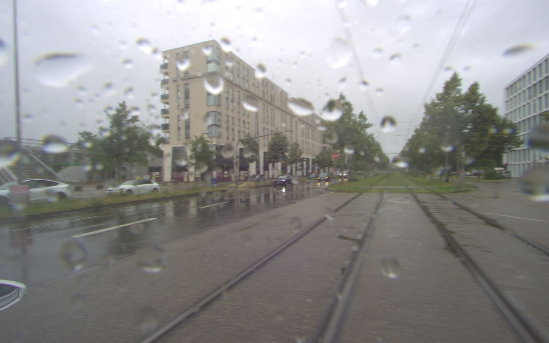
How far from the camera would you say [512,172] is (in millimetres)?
75869

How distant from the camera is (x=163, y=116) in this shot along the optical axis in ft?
187

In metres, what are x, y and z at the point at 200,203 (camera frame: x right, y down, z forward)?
(-7.09, 2.41, 26.84)

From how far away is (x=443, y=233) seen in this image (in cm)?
671

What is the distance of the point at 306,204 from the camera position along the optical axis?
13251mm

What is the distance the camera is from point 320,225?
7.72m

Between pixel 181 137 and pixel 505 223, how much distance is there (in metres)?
54.1

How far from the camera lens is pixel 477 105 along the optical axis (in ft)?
83.5

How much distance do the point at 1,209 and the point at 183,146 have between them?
143 ft

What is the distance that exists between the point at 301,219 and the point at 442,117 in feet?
86.9

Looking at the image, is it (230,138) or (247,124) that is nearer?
(230,138)

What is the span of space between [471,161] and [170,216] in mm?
77237

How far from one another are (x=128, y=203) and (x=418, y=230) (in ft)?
51.1

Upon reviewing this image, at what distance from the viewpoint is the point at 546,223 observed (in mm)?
7848

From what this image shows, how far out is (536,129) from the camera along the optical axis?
63.3 metres

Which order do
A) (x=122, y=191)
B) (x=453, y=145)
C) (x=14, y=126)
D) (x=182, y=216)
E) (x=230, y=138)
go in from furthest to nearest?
(x=230, y=138) → (x=453, y=145) → (x=122, y=191) → (x=14, y=126) → (x=182, y=216)

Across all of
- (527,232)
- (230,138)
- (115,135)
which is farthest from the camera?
(230,138)

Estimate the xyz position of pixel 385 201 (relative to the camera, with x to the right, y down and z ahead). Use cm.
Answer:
(550, 119, 1402)

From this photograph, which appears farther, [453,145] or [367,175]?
[367,175]

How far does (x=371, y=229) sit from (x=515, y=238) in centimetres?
301

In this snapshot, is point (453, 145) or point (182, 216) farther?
point (453, 145)

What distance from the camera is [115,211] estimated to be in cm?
1601

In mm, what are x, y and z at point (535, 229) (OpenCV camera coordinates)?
(6662, 1286, 7185)
